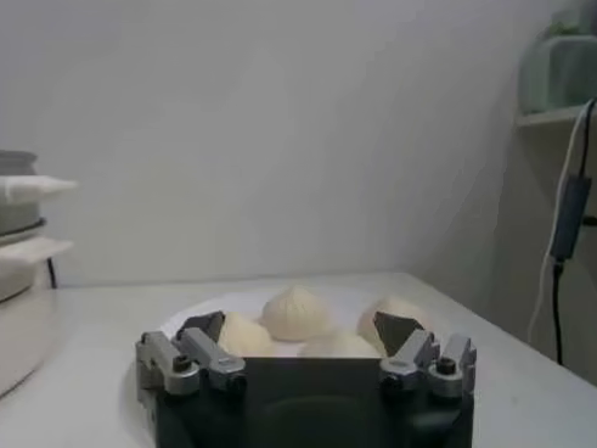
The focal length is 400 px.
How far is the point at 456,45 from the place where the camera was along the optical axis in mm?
750

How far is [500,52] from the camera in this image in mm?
772

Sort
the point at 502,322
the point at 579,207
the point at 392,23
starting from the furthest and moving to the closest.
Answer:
1. the point at 502,322
2. the point at 392,23
3. the point at 579,207

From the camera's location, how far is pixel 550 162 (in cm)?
82.3

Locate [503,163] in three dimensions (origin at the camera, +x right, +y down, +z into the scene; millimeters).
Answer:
(409, -120, 809)

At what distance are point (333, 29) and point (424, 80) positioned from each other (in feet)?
0.64

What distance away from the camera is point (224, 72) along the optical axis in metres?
0.66

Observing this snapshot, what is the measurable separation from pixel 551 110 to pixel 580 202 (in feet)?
0.80

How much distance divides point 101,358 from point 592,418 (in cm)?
47.9

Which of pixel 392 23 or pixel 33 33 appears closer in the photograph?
pixel 33 33

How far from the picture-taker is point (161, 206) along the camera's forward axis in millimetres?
673

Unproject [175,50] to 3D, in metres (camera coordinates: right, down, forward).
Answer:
(-0.202, -0.284, 0.643)

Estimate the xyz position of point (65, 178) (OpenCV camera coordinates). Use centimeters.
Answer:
(-38.6, -7.5, 63.8)

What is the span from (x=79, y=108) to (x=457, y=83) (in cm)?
67.4

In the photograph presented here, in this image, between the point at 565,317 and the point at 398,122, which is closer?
the point at 398,122

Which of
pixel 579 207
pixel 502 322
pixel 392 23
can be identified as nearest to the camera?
pixel 579 207

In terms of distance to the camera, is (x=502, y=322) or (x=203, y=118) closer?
(x=203, y=118)

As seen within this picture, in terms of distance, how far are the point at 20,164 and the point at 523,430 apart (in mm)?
490

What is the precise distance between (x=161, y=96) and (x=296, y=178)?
0.27 meters

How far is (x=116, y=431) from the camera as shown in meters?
0.33

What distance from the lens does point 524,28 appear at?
77.5 cm

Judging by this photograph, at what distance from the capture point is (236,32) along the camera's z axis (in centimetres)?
65.8

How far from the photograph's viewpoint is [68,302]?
2.010ft
